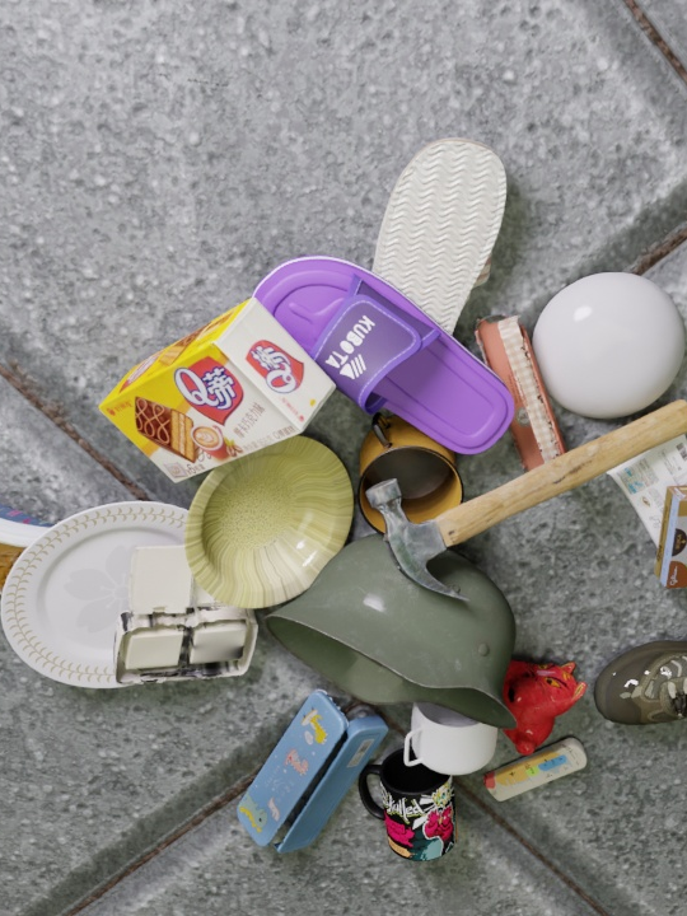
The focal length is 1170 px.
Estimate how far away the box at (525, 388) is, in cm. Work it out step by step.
Edge pixels: (494, 315), (549, 459)
Physical size across the line of sight ~ 15.0 cm
Size in the image = sqrt((549 - 494)**2 + (459 - 315)**2) = 154 px
Depth = focal length * physical size / size in the image = 1170 * 15.0 / 154 = 114.0 cm
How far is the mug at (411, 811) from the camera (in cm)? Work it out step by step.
Edge pixels: (402, 749), (402, 857)
Physical size across the line of sight ~ 12.3 cm
Size in the image = 857 - 749 = 108 px
Depth = focal length * physical size / size in the image = 1170 * 12.3 / 108 = 133.2 cm
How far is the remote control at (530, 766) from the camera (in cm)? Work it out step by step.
Edge pixels: (487, 789), (584, 748)
Physical size across the line of sight ~ 12.2 cm
Size in the image = sqrt((584 - 487)**2 + (789 - 748)**2) = 105 px
Depth = focal length * physical size / size in the image = 1170 * 12.2 / 105 = 135.9 cm
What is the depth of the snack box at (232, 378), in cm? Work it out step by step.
Edge pixels: (137, 447), (304, 349)
Physical size across the line of sight ~ 17.5 cm
Size in the image = sqrt((304 - 137)**2 + (447 - 349)**2) = 194 px
Depth = focal length * physical size / size in the image = 1170 * 17.5 / 194 = 105.5 cm
